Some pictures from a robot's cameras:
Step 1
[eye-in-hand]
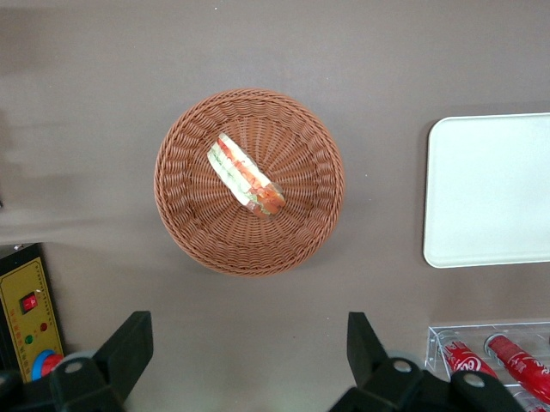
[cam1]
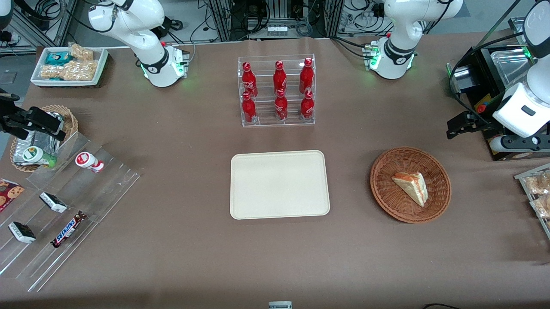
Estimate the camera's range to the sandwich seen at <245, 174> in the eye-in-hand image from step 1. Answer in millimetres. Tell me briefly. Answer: Looks like 459 mm.
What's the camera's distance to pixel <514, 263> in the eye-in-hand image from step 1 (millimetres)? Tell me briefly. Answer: Estimated at 609 mm.
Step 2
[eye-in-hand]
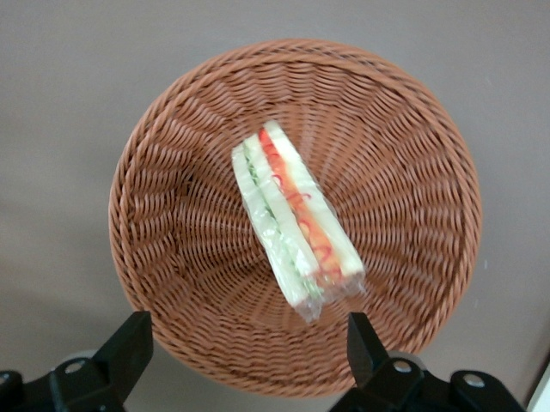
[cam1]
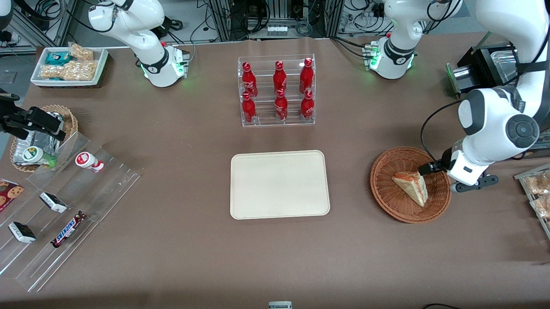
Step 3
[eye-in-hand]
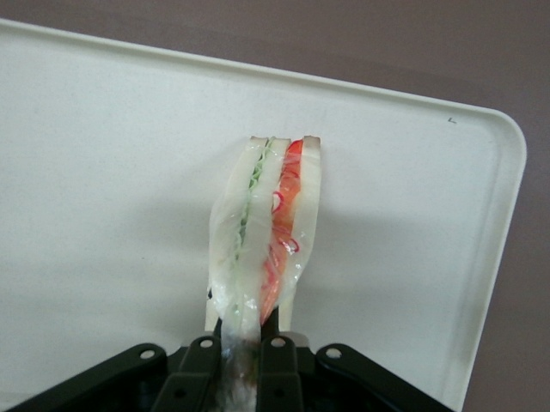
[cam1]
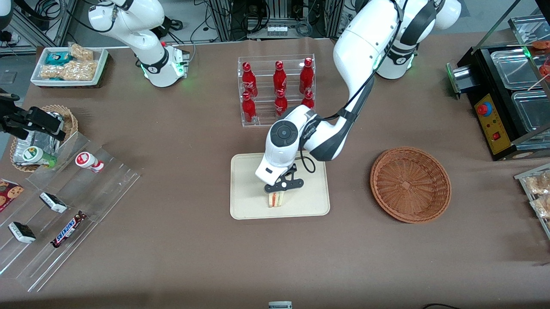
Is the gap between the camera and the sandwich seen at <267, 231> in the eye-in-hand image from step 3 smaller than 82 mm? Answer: no
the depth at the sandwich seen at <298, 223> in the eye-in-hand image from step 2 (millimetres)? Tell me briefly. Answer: Maybe 210 mm.
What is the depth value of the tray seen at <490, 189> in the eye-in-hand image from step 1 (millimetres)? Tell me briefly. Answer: Maybe 580 mm.
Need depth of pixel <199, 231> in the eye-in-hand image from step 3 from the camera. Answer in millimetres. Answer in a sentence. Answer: I'd estimate 230 mm.
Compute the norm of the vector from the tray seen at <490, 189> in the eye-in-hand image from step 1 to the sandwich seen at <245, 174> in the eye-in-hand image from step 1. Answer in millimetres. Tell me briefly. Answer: Around 434 mm, point to point.
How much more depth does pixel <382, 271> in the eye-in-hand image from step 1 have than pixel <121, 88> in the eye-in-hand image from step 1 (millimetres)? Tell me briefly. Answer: Something like 80 mm.
